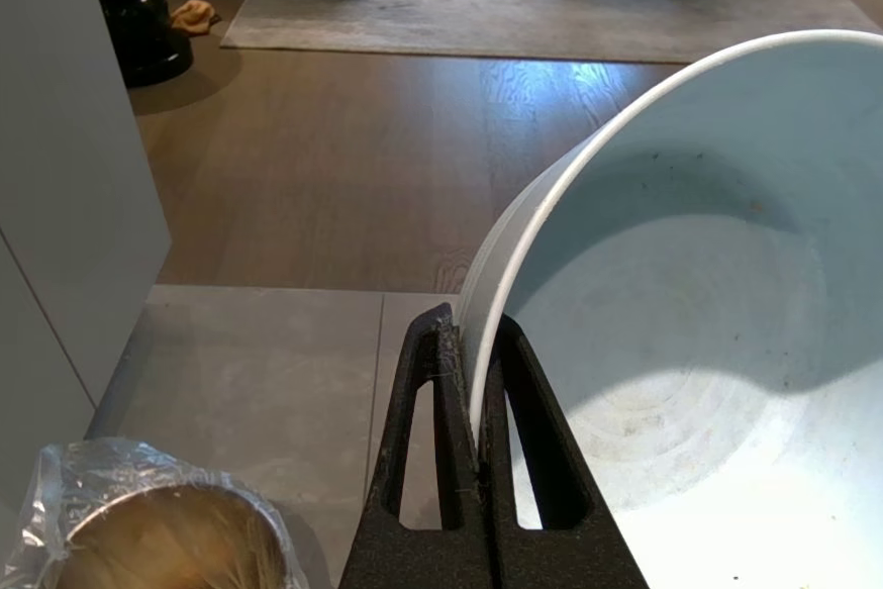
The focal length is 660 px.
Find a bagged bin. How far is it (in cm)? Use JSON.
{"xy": [152, 578], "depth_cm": 63.5}
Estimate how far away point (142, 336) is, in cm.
107.4
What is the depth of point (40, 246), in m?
0.71
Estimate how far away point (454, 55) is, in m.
1.80
